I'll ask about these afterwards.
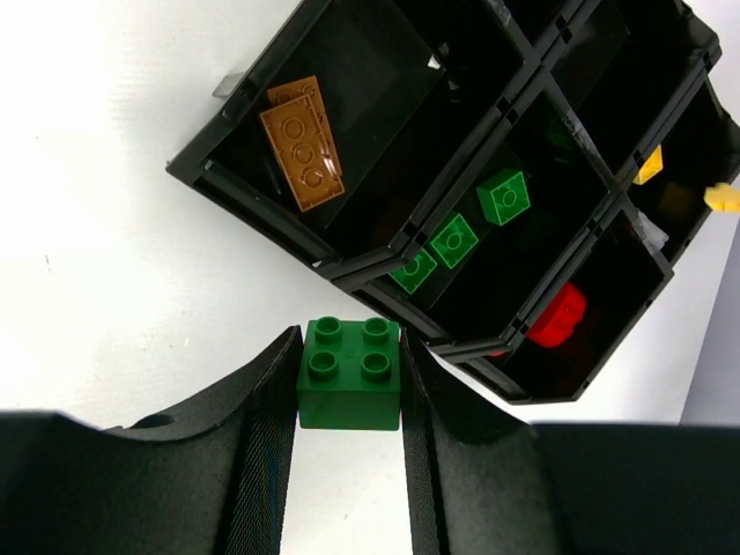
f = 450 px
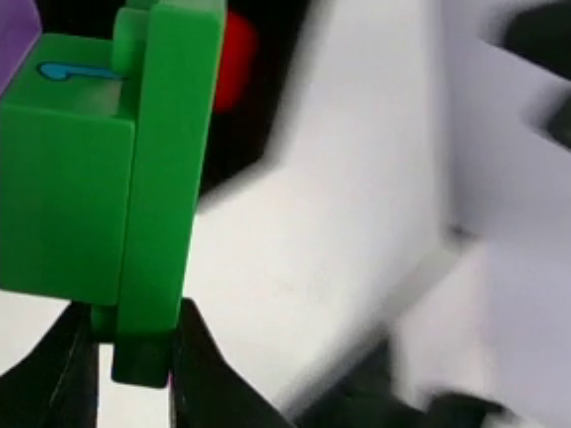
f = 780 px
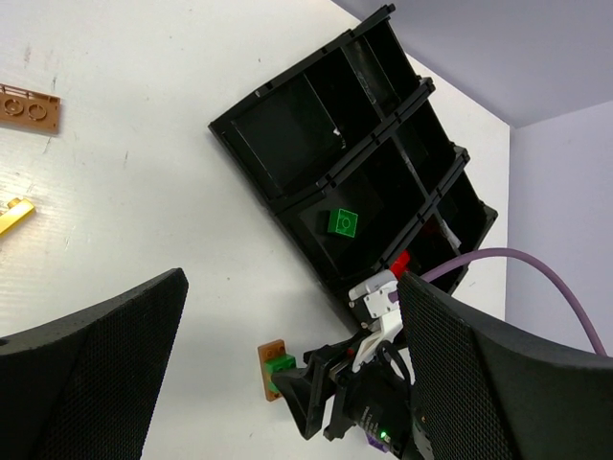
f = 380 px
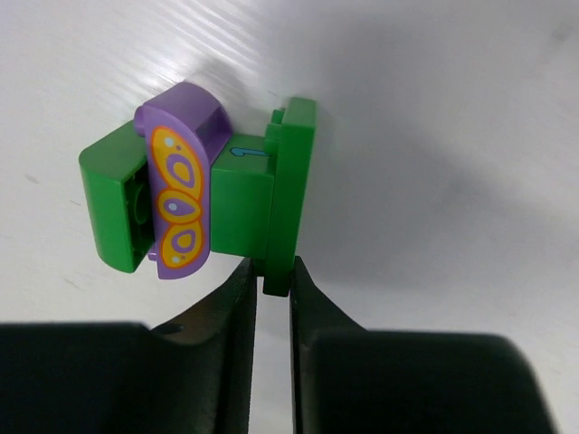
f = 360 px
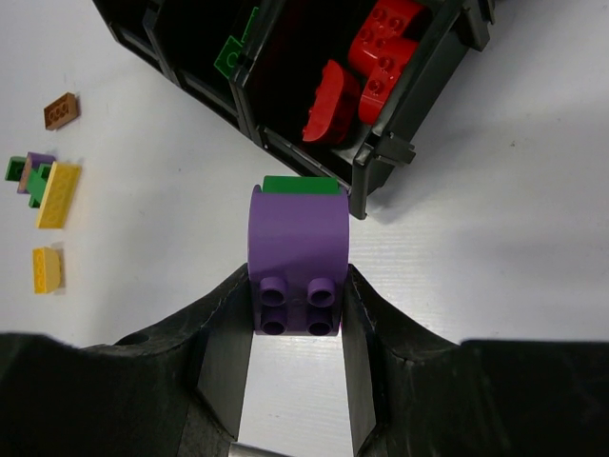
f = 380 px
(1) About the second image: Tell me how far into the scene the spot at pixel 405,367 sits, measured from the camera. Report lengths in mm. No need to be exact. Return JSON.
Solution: {"value_mm": 771}
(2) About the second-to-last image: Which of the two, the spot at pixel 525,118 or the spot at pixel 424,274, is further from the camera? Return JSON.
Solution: {"value": "spot at pixel 424,274"}
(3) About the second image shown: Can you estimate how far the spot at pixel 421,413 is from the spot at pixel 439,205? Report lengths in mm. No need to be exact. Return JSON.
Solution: {"value_mm": 243}
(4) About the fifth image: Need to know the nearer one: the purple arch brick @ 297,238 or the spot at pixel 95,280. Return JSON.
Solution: {"value": "purple arch brick @ 297,238"}
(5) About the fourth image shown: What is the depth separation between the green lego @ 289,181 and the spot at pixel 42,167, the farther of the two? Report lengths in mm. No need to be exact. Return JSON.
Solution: {"value_mm": 35}
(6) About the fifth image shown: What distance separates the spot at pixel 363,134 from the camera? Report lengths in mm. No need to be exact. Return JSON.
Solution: {"value_mm": 304}
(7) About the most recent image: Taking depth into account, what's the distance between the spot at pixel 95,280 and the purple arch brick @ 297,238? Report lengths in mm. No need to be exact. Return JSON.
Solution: {"value_mm": 460}
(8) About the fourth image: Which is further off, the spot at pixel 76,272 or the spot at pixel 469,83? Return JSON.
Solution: {"value": "spot at pixel 76,272"}
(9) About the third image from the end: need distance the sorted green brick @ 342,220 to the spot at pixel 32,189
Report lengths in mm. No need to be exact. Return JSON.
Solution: {"value_mm": 332}
